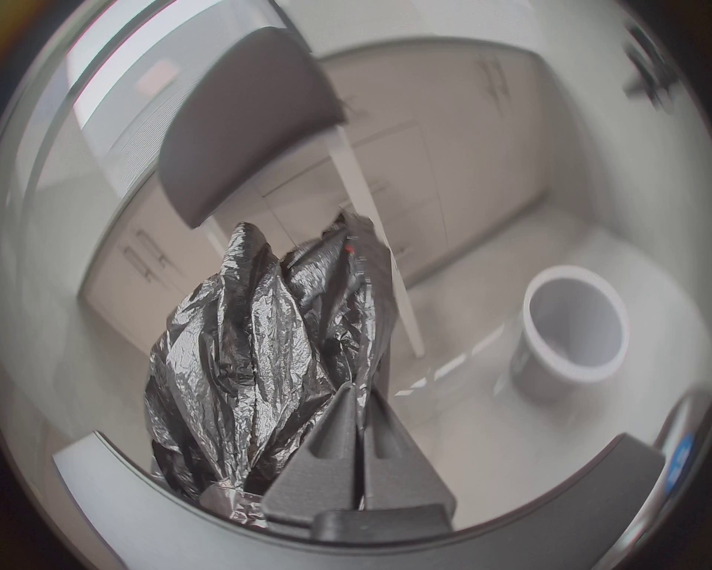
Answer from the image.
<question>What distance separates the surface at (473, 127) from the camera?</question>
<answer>433 mm</answer>
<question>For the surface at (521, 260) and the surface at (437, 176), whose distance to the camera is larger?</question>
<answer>the surface at (521, 260)</answer>
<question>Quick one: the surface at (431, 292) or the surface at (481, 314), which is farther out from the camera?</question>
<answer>the surface at (431, 292)</answer>
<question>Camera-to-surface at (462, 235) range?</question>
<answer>648 mm</answer>
